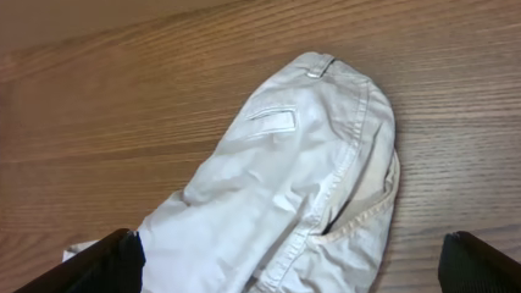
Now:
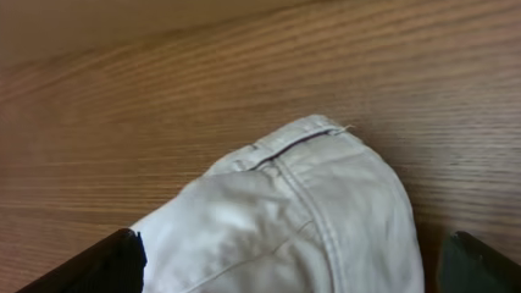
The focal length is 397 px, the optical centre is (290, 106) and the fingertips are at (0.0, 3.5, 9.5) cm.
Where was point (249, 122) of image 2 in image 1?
[245, 72]
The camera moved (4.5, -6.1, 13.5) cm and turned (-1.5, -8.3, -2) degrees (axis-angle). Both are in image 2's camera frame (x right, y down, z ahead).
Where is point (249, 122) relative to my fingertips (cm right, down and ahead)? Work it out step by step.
In image 1: (245, 72)
Lens distortion: small
Without the rotation = (245, 72) rotated by (1.5, 8.3, 2) degrees = (304, 61)
Disparity in y = 61 − 122 = -61 px
Pixels from centre = 61 − 106 = -45 px
Depth = (focal length × move down − pixels from centre × move ahead) ÷ disparity = (397 × (-6.1) − (-45) × 13.5) ÷ (-61) = (-2421.7 − (-607.5)) ÷ (-61) = -1814.2 ÷ (-61) = 29.7 cm
Right of the camera = (x − centre x) × depth ÷ focal length = (249 − 290) × 29.7 ÷ 397 = -3.1 cm
Down from the camera = (y − centre y) × depth ÷ focal length = (122 − 106) × 29.7 ÷ 397 = 1.2 cm
Offset = (right, down, depth) − fingertips = (-3.1, 1.2, 29.7) − (0.0, 3.5, 9.5) = (-3.1, -2.3, 20.2) cm
Between the fingers? no
